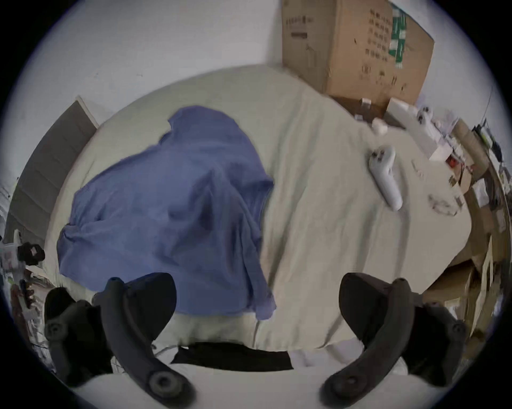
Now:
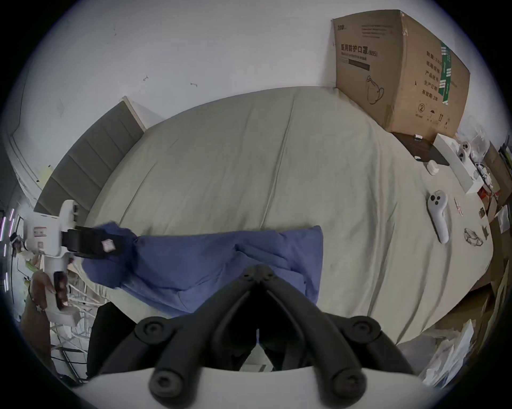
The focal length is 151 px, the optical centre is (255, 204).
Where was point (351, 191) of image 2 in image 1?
[253, 148]
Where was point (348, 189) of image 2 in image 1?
[250, 146]
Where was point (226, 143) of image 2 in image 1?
[151, 124]
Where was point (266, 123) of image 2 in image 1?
[191, 101]
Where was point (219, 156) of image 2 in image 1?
[142, 138]
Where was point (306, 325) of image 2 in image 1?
on the gripper
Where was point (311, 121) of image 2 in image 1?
[236, 91]
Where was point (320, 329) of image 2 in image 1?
on the gripper
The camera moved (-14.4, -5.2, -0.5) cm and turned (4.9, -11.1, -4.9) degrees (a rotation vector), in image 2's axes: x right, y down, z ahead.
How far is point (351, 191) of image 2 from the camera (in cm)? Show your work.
Same point in image 1: (253, 148)
Lens distortion: too large to triangulate
Depth by eye ≈ 27.6 cm
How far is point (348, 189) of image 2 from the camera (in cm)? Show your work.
Same point in image 1: (250, 146)
Lens distortion: too large to triangulate
Depth by eye ≈ 28.0 cm
